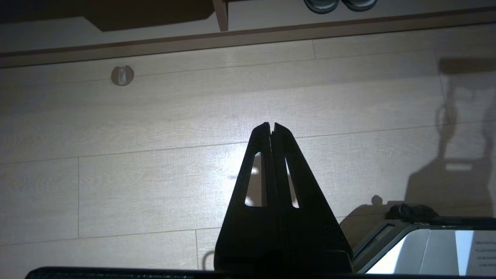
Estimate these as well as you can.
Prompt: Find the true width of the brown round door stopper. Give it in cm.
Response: 6.0 cm.

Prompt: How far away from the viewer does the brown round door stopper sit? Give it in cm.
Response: 64.7 cm.

